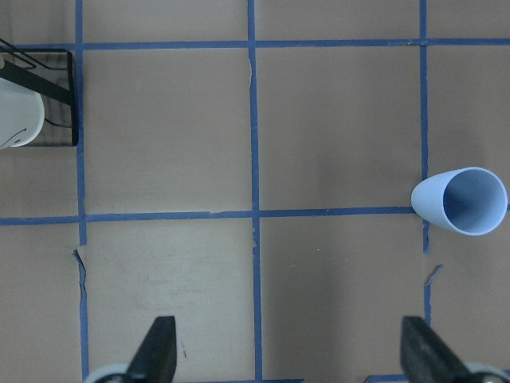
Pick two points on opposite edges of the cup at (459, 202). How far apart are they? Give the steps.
Real size ≈ 7.7 cm
Edges: (459, 169), (459, 232)
Size in the image = 232 - 169 = 63 px
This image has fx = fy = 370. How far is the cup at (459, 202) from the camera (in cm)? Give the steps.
Distance from the camera = focal length * real size / size in the image = 370 * 7.7 / 63 = 45.2 cm
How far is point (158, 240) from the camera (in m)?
0.516
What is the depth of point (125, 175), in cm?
51.5
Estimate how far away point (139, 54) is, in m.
0.514
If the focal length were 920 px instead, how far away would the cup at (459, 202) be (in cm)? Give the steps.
Distance from the camera = focal length * real size / size in the image = 920 * 7.7 / 63 = 112.4 cm
